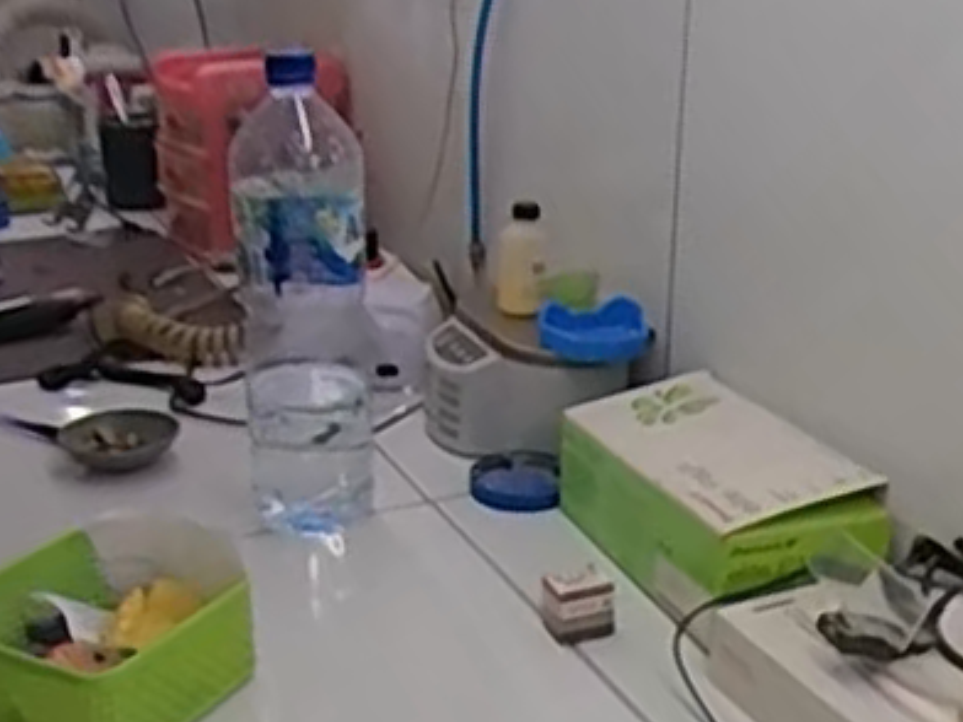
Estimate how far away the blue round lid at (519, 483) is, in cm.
104.1
